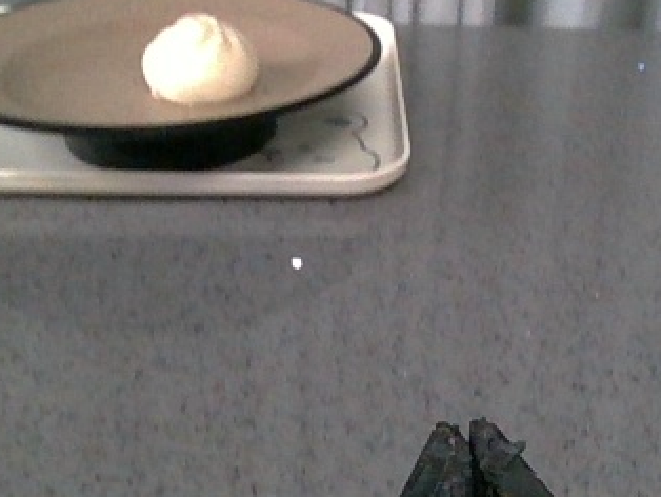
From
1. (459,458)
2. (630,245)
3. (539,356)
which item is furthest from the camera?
(630,245)

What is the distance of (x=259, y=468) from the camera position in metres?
0.255

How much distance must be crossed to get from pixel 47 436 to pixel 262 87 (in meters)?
0.247

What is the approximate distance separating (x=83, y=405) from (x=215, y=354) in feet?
0.159

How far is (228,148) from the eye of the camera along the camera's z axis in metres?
0.440

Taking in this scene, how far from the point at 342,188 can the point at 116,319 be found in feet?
0.420

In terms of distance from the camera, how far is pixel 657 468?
25.2 centimetres

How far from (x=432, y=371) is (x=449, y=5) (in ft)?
1.427

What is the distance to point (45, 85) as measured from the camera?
0.455 metres

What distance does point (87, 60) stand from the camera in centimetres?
49.2

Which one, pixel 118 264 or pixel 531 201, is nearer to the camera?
pixel 118 264

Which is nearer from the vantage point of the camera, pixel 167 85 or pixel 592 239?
pixel 592 239

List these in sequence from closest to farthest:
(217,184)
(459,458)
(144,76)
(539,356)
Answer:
(459,458) < (539,356) < (217,184) < (144,76)

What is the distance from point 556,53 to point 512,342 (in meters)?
0.362

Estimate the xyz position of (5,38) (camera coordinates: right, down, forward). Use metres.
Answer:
(-0.181, -0.117, 0.478)

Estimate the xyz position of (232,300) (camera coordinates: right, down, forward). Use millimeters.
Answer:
(-38, 21, 336)

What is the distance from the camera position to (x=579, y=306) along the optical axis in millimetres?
329

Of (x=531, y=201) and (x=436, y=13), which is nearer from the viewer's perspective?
(x=531, y=201)

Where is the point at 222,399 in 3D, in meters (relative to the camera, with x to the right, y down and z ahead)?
(-0.036, 0.050, 0.283)

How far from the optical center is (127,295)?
1.110 feet

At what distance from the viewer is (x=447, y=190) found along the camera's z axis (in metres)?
0.418

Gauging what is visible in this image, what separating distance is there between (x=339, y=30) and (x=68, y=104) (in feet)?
0.522

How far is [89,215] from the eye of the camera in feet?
1.298
